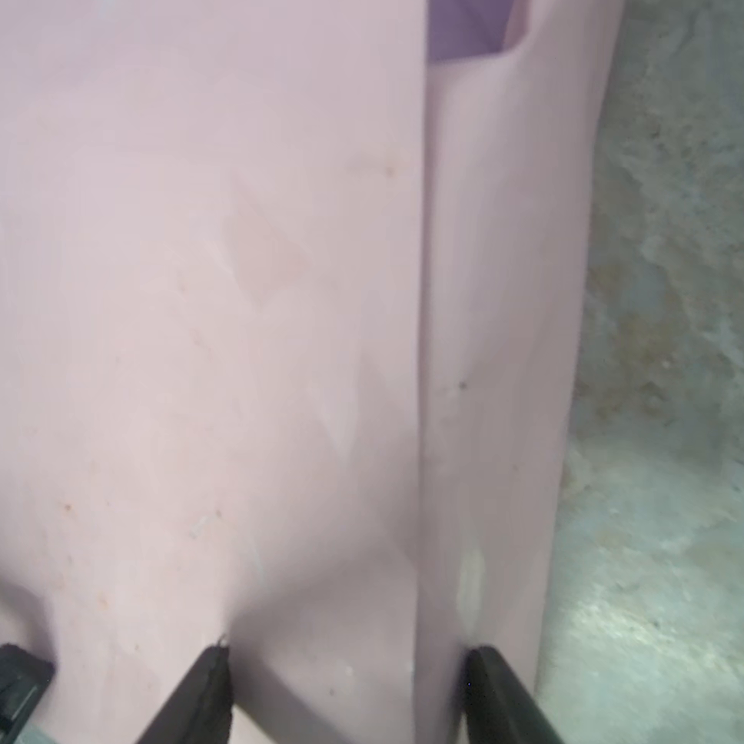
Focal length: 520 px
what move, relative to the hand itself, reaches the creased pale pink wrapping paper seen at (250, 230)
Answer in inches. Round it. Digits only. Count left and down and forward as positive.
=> 1, -3, 0
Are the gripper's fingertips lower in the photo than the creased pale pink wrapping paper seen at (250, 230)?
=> yes
